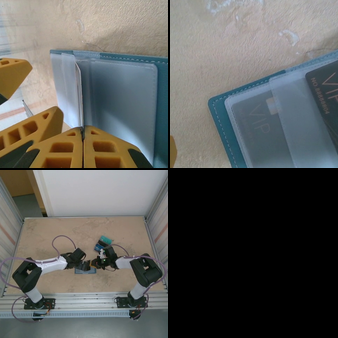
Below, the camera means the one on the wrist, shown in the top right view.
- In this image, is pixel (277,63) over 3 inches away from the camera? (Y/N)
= Y
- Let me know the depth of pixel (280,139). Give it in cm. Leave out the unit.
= 11.9
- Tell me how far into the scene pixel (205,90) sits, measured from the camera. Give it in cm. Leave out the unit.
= 12.8
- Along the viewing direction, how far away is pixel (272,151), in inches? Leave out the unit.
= 4.7
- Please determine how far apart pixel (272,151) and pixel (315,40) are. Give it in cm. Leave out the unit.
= 8.3
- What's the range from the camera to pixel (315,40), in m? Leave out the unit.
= 0.125
